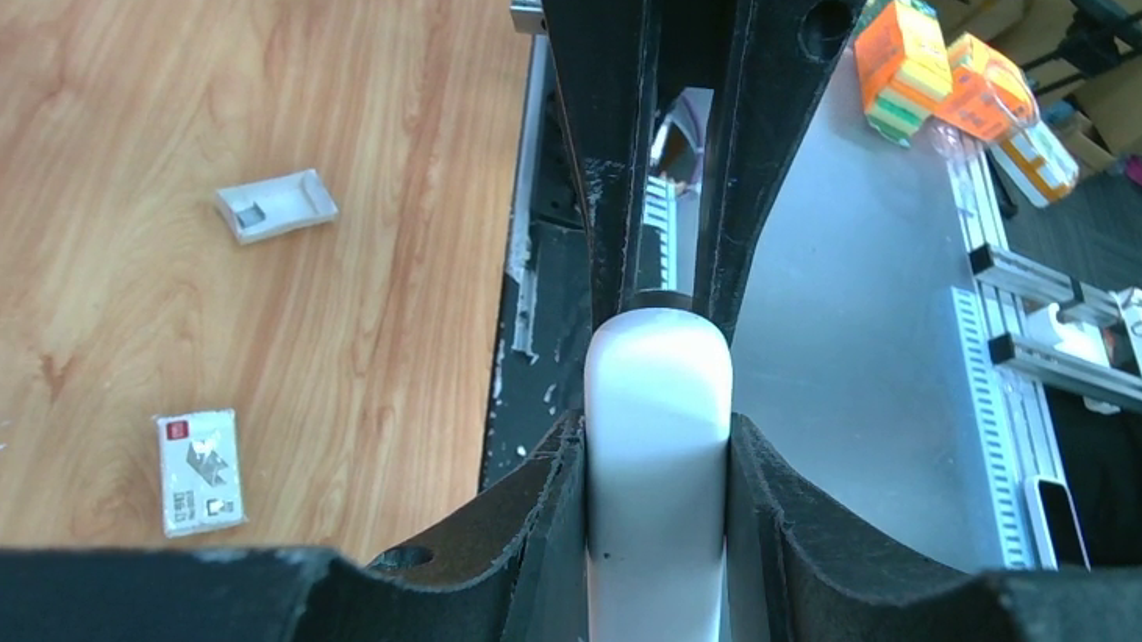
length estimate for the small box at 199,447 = 6 centimetres.
